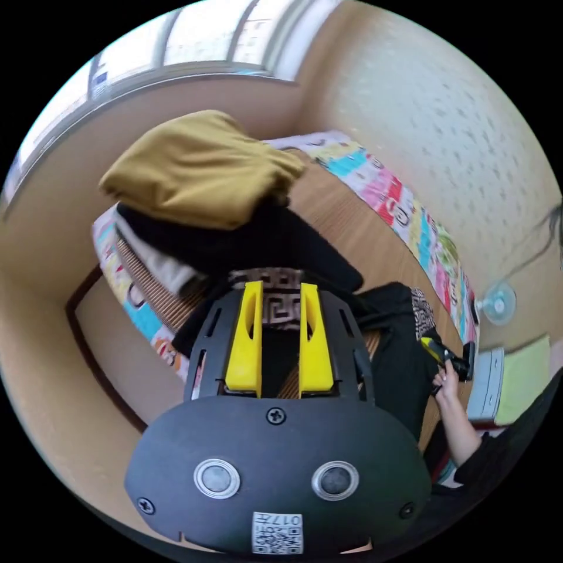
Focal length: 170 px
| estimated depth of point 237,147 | 0.189 meters. |
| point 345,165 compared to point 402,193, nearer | Point 345,165. |
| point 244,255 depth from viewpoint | 0.221 meters. |
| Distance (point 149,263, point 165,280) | 0.048 meters. |
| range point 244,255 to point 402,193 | 1.261 meters. |
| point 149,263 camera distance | 0.218 meters. |
